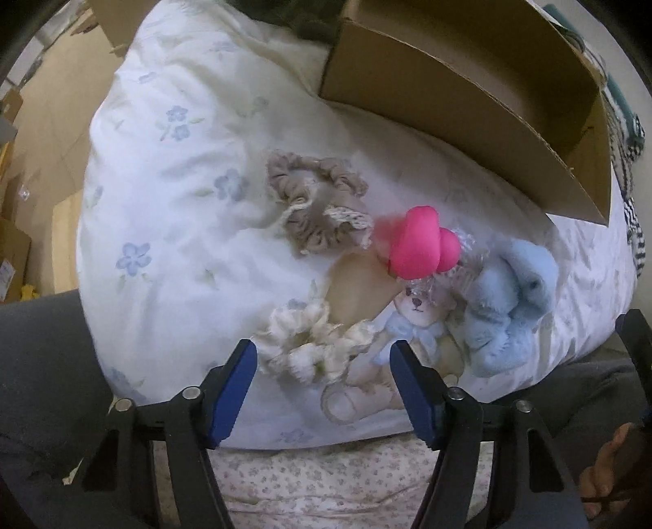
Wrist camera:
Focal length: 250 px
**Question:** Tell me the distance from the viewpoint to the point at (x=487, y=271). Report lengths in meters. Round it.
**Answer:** Around 0.14 meters.

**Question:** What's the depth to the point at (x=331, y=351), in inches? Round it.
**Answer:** I'd estimate 5 inches.

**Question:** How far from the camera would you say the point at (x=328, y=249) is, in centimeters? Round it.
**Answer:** Roughly 15 centimeters from the viewpoint.

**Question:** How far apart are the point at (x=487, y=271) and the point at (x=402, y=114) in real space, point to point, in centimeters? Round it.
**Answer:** Looks like 12 centimeters.

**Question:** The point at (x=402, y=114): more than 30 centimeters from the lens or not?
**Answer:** No

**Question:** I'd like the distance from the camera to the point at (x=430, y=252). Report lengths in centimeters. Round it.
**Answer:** I'd estimate 12 centimeters.

